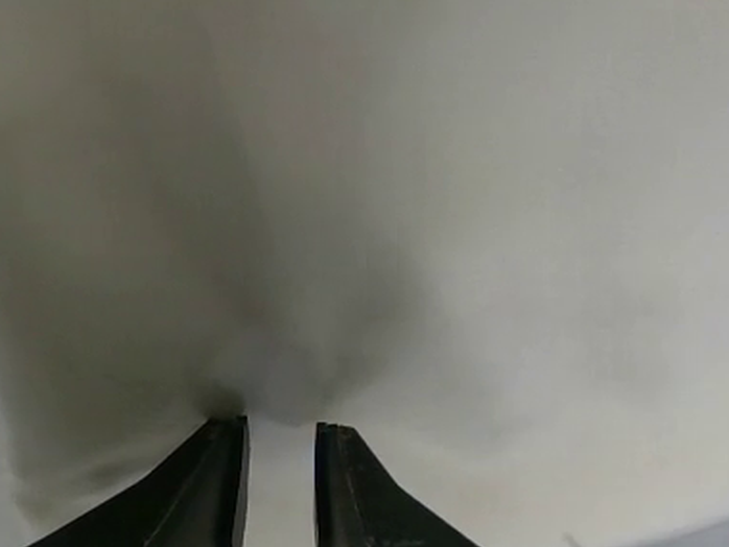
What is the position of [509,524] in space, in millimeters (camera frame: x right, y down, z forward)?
(43, 74, 220)

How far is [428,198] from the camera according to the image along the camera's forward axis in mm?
124

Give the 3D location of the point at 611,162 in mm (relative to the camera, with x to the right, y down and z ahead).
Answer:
(42, -19, 134)

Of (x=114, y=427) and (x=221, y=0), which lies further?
(x=114, y=427)

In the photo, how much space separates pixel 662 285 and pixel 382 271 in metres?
0.07

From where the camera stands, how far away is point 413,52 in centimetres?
10.6

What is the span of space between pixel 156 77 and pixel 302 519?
4.60 inches

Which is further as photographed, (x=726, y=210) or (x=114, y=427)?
(x=726, y=210)

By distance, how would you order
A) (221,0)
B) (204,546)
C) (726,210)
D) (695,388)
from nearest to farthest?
(221,0) → (204,546) → (726,210) → (695,388)

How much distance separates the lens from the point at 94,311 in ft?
0.37

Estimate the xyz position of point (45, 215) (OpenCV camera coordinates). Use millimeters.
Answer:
(-43, -8, 99)

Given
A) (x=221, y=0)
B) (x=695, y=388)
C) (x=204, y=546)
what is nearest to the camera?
(x=221, y=0)

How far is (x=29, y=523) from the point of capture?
138mm

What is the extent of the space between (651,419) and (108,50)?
173 mm

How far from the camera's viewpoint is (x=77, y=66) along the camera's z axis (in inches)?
3.50

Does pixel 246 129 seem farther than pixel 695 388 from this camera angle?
No

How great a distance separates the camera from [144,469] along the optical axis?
5.57 inches

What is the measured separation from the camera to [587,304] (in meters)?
0.16

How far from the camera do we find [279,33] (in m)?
0.10

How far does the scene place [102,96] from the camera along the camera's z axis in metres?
0.09

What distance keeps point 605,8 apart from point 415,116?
3.0cm

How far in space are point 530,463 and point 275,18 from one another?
143mm
